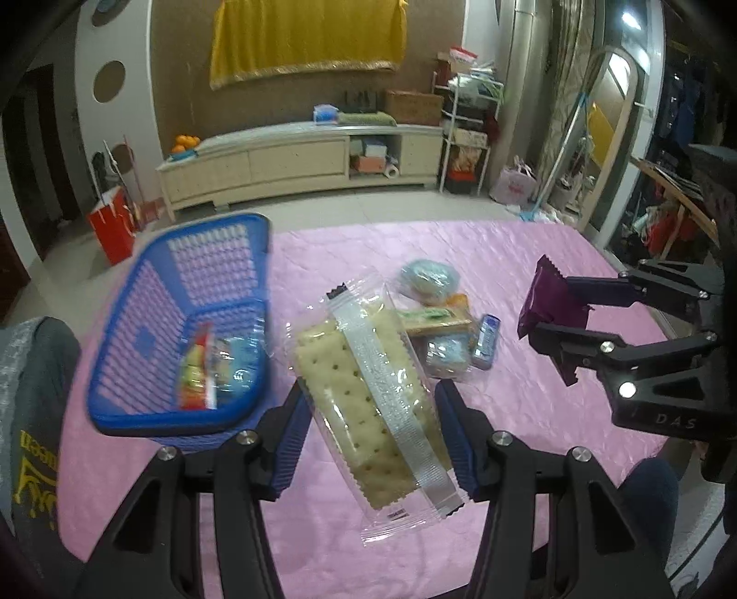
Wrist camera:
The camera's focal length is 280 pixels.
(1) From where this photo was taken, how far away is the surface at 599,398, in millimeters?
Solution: approximately 288mm
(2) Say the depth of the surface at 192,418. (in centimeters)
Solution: approximately 14.0cm
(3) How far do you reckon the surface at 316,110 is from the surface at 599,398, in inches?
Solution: approximately 68.7in
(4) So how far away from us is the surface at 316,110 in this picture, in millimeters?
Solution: approximately 1302mm
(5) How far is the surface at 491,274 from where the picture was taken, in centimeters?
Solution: approximately 45.1cm
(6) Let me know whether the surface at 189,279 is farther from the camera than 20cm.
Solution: yes
